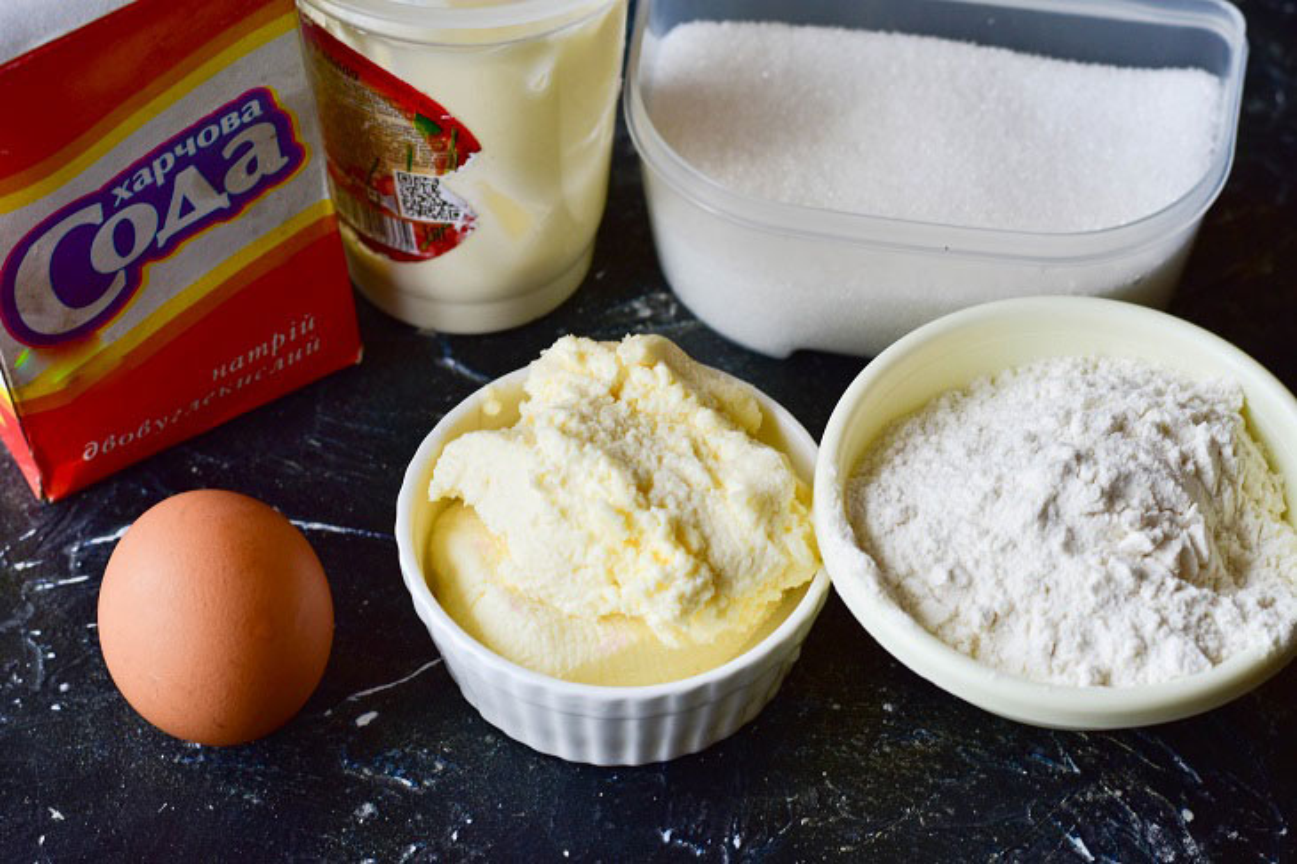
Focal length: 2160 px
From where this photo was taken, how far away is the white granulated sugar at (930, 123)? Its depth is about 0.535 metres.
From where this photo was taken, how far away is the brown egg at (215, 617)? Its depth is about 0.424 metres.
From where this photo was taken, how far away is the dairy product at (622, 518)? Its depth is about 0.432 metres.
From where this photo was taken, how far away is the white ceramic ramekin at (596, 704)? Its depth is about 0.427 metres.
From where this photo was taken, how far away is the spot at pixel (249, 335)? Its depth is about 0.500 metres.
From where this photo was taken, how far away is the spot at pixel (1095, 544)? Its depth is about 0.430 metres.
